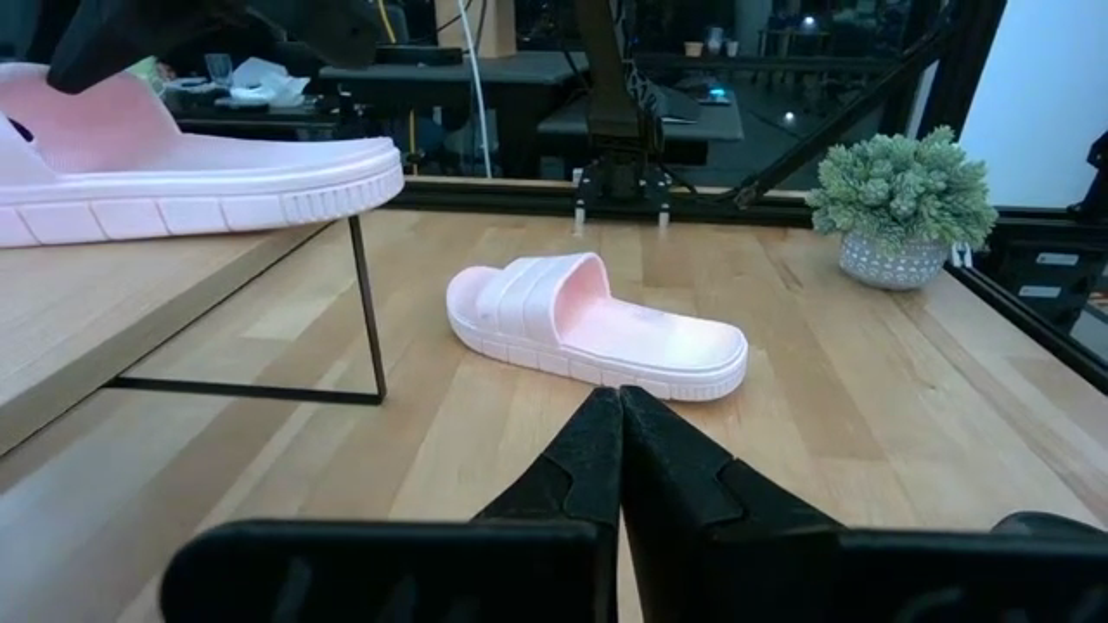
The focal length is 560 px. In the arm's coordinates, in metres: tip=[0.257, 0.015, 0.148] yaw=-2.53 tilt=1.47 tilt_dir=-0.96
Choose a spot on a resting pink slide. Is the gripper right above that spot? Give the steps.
Resting pink slide: at (537, 312)
Spot straight below the gripper: below the image
Offset right in the image ≈ -0.022 m
Offset up in the image ≈ 0.268 m
Image right, in the arm's axes = (cos(yaw), sin(yaw)) = (cos(-2.53), sin(-2.53)) = (-0.819, -0.574)
Image up, in the arm's axes = (-sin(yaw), cos(yaw)) = (0.574, -0.819)
Move = offset right * image right + offset up * image up = -0.022 * (-0.819, -0.574) + 0.268 * (0.574, -0.819) = (0.172, -0.207) m
Target = tip + move = (0.257, 0.015) + (0.172, -0.207) = (0.429, -0.192) m
Length of the move = sqrt(0.172^2 + (-0.207)^2) = 0.269 m
Lined up (within 0.02 m)? 0.269 >= 0.02, so no
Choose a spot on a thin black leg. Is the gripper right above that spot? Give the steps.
Thin black leg: at (239, 390)
Spot straight below the gripper: below the image
Offset right in the image ≈ -0.225 m
Offset up in the image ≈ 0.233 m
Image right, in the arm's axes = (cos(yaw), sin(yaw)) = (cos(-2.53), sin(-2.53)) = (-0.819, -0.574)
Image up, in the arm's axes = (-sin(yaw), cos(yaw)) = (0.574, -0.819)
Move = offset right * image right + offset up * image up = -0.225 * (-0.819, -0.574) + 0.233 * (0.574, -0.819) = (0.318, -0.062) m
Target = tip + move = (0.257, 0.015) + (0.318, -0.062) = (0.575, -0.047) m
Length of the move = sqrt(0.318^2 + (-0.062)^2) = 0.324 m
Lined up (within 0.02 m)? 0.324 >= 0.02, so no
